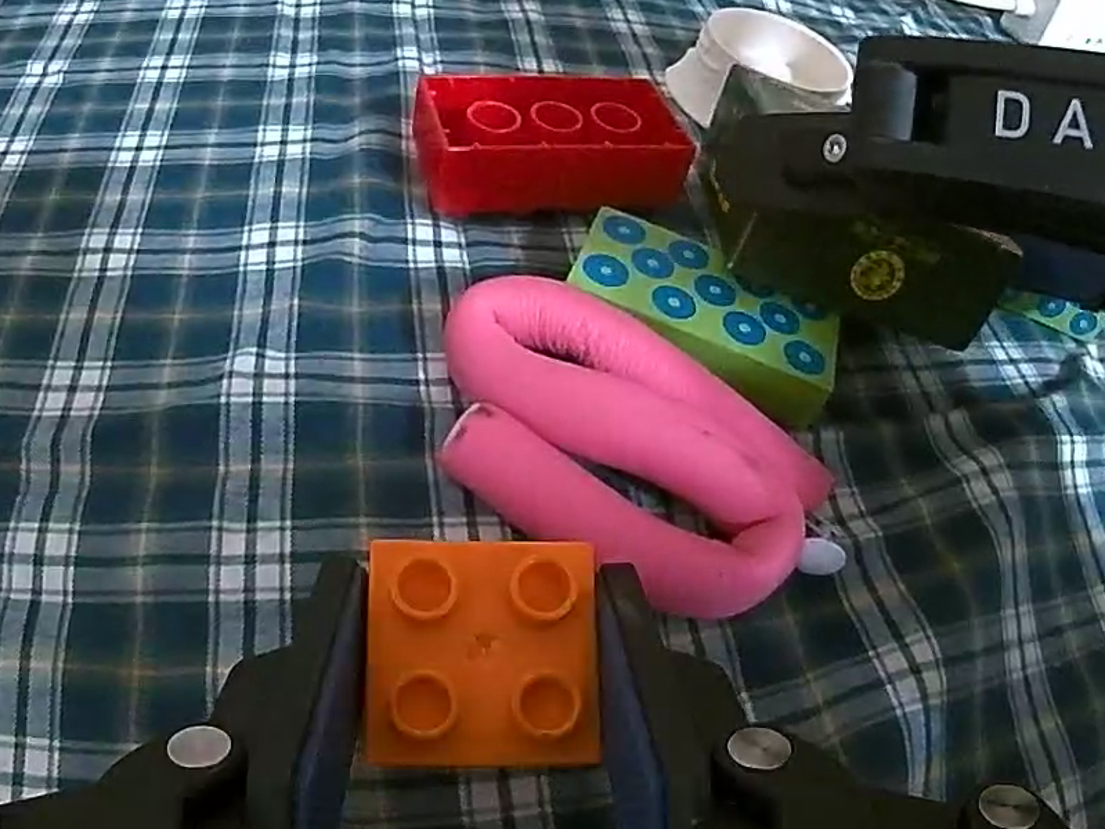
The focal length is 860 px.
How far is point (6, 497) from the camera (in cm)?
14.0
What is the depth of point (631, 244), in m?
0.184
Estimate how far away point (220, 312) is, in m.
0.175
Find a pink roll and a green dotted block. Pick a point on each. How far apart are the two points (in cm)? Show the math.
Pink roll: pixel (558, 377), depth ≈ 15.4 cm
Green dotted block: pixel (773, 345), depth ≈ 17.0 cm
Gap across the image ≈ 4.8 cm
Depth gap = 17.0 - 15.4 = 1.6 cm
Distance = sqrt(gap across the image^2 + depth gap^2) = sqrt(4.8^2 + 1.6^2) = 5.1 cm
